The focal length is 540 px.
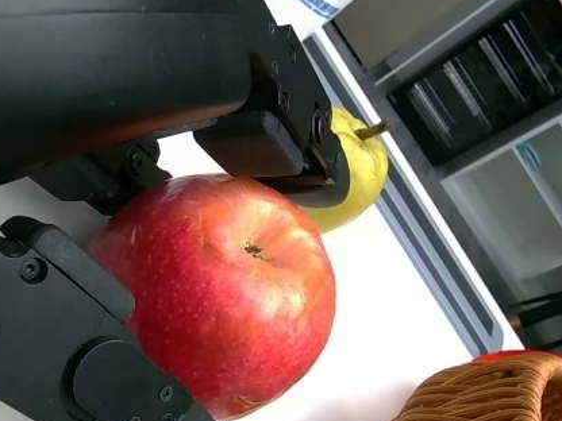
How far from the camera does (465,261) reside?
49.3 centimetres

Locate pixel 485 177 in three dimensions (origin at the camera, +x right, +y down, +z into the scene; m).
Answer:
(1.340, -0.213, 3.624)

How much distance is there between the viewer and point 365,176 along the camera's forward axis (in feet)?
0.804

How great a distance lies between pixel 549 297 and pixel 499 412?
3.100 meters

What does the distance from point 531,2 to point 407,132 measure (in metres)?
1.010

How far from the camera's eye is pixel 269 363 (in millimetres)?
129

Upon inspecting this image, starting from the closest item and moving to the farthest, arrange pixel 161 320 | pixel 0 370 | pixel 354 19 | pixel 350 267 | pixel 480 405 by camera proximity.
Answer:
1. pixel 0 370
2. pixel 161 320
3. pixel 480 405
4. pixel 350 267
5. pixel 354 19

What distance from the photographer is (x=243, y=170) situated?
0.150m

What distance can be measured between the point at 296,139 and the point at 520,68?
11.884ft

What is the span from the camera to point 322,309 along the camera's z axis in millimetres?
143

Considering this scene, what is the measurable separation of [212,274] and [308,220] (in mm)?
42

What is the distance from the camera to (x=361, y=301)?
1.004 ft

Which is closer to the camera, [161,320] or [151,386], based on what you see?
[151,386]

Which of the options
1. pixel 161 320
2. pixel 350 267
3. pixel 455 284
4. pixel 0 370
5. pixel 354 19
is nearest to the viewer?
pixel 0 370

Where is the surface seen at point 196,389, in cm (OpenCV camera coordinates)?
(-2.0, 4.3, 12.5)

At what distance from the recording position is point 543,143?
11.326ft

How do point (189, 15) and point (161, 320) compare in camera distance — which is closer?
point (189, 15)

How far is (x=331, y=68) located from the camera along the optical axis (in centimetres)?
43.7

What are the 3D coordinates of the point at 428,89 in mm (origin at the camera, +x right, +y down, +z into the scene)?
(947, -775, 3570)

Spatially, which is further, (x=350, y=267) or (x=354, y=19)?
(x=354, y=19)

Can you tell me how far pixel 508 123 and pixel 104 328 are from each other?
3755 mm

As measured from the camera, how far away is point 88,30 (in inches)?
2.63

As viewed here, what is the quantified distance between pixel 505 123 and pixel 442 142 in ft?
1.296
